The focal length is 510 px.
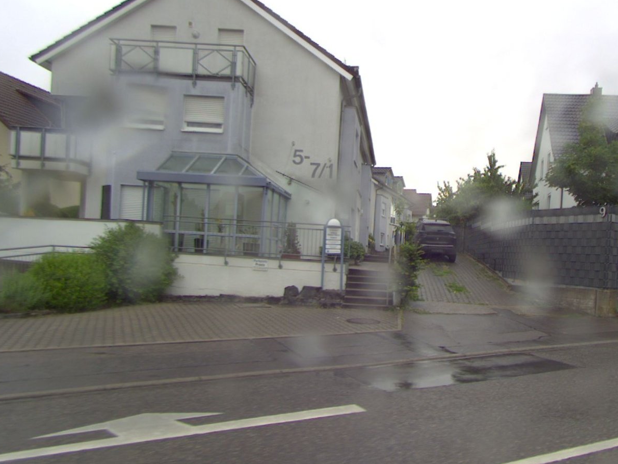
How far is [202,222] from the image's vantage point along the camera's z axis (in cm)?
1550

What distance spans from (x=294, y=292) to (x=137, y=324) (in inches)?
196

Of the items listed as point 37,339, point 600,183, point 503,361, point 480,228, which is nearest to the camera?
point 503,361

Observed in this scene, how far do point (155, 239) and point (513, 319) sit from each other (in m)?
9.42

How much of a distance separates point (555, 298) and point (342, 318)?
6531mm

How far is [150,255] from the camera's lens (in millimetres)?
14149

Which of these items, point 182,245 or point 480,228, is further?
point 480,228

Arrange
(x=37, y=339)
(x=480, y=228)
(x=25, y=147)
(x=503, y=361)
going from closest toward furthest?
(x=503, y=361) < (x=37, y=339) < (x=25, y=147) < (x=480, y=228)

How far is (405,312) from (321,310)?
6.69ft

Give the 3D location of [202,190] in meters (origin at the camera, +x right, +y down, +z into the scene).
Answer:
(-3.35, -1.27, 17.16)

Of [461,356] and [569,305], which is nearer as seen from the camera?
[461,356]

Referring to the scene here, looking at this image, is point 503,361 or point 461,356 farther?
point 461,356

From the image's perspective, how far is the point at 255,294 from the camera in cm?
1413

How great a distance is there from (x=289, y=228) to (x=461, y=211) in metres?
12.7

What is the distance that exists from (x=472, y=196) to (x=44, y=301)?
1876cm

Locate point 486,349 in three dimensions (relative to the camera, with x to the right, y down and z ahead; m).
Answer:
(2.89, 1.84, 7.95)

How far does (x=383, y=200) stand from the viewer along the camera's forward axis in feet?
158

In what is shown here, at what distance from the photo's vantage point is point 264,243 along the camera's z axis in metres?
15.9

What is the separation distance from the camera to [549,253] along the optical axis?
13.6 meters

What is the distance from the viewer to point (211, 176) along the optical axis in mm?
15173

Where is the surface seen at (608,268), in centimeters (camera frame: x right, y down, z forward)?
(763, 88, 1213)

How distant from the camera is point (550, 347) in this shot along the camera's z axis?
27.4ft

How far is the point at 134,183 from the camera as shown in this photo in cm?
1753
